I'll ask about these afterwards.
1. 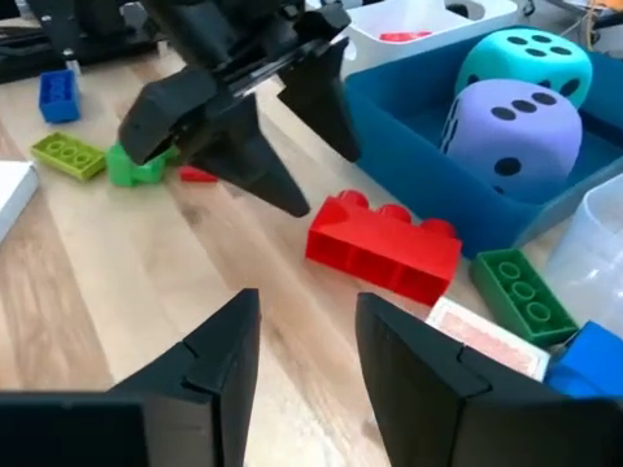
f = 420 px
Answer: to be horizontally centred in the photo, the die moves left.
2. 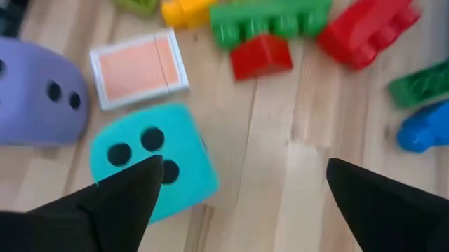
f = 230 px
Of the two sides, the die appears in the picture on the left.
